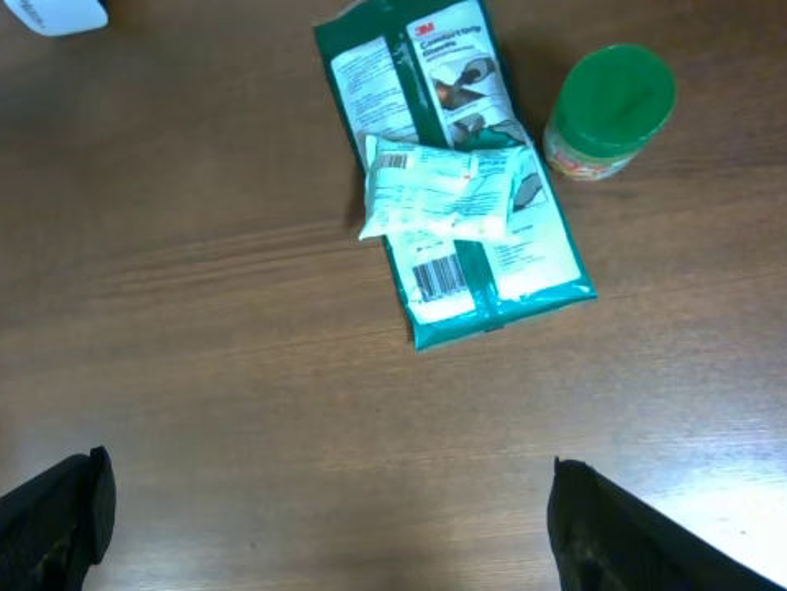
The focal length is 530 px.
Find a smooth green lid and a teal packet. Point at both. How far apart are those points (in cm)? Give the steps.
Smooth green lid: at (615, 99), depth ≈ 33.8 cm
Teal packet: at (412, 59), depth ≈ 44.8 cm
Gap across the image ≈ 13.3 cm
Depth gap = 44.8 - 33.8 = 11.0 cm
Distance = √(gap across the image² + depth gap²) = √(13.3² + 11.0²) = 17.3 cm
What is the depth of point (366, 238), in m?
0.451
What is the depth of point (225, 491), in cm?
46.3
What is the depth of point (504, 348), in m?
0.418
